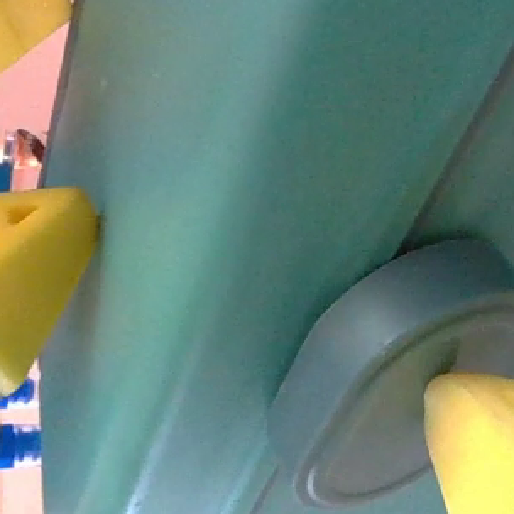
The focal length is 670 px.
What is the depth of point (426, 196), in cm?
8.4
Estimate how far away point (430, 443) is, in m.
0.096
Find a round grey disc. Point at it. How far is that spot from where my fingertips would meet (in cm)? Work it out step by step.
Where the fingertips would meet: at (219, 400), depth ≈ 9.4 cm
Round grey disc: at (416, 349), depth ≈ 8.2 cm
Forward = object depth - fingertip depth = 8.2 - 9.4 = -1.2 cm
Right of the fingertips ≈ 2.4 cm
Down from the fingertips ≈ -1.1 cm
Total distance = sqrt(forward^2 + right^2 + down^2) = sqrt((-1.2)^2 + 2.4^2 + (-1.1)^2) = 2.9 cm
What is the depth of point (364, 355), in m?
0.083
